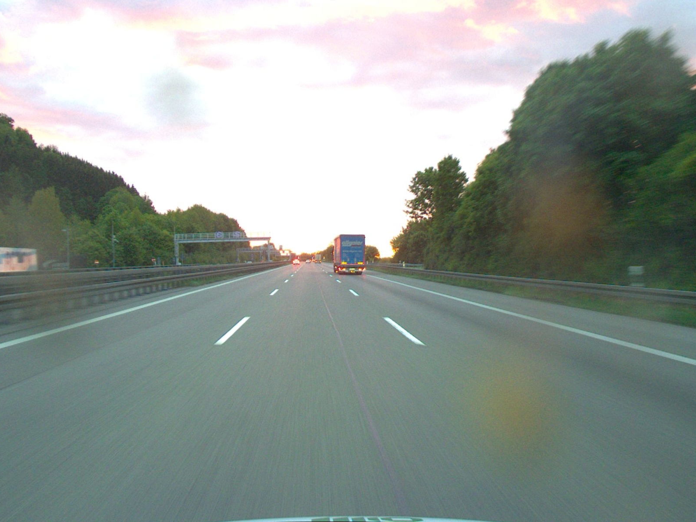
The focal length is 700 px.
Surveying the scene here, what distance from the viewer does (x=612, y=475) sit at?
5.23 meters

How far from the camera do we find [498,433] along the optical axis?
6.52m

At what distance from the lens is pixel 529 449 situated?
5.93 meters

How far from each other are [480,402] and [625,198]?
87.9 feet

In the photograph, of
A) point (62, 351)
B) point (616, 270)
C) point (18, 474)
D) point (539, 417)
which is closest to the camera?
point (18, 474)

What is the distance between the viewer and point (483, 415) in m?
7.20

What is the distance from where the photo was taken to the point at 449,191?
7113cm

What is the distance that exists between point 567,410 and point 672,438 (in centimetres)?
130

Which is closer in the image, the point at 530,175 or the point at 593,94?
the point at 593,94

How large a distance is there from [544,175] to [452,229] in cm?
3421

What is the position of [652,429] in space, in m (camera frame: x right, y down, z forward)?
(2.87, 1.51, 6.70)

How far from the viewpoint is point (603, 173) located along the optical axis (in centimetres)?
3250

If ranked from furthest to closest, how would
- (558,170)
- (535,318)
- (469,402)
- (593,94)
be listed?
(558,170) > (593,94) > (535,318) > (469,402)

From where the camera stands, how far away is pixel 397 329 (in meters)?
16.3

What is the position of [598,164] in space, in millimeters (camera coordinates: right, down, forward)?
(11041, -4054, 31265)

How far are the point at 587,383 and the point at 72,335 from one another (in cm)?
1096

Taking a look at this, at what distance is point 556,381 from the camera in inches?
364

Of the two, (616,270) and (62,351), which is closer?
(62,351)

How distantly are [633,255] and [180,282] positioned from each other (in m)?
25.7

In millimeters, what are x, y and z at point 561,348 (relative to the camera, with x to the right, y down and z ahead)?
(3835, 1497, 12716)

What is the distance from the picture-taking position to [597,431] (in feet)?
21.5

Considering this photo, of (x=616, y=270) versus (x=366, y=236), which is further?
(x=366, y=236)

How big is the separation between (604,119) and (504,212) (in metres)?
15.8
